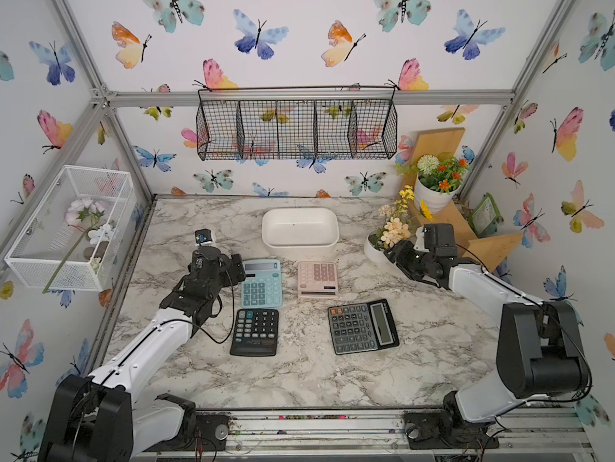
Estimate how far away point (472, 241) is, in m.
0.833
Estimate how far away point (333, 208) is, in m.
1.211
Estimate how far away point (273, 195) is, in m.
1.261
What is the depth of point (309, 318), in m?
0.933
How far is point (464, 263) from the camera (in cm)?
67.0
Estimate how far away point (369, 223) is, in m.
1.162
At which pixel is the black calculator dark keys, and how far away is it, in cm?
(254, 332), 88.2 cm
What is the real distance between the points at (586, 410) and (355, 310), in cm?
55.2
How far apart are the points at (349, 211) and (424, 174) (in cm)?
28.2
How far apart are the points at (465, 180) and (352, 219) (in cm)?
44.4
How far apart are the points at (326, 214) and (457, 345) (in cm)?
53.3
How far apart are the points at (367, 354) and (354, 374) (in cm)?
6.5
